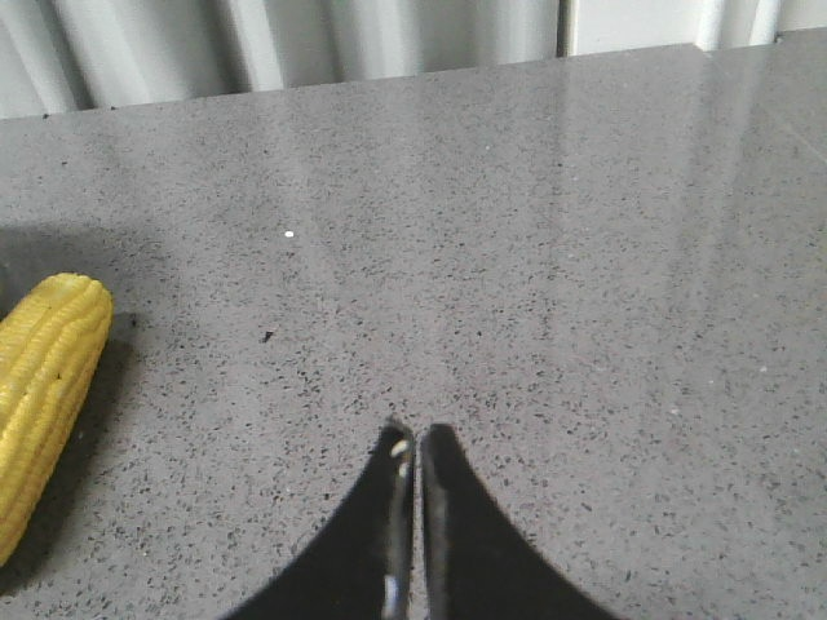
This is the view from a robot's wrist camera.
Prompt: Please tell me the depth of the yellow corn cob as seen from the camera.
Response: 27.6 cm

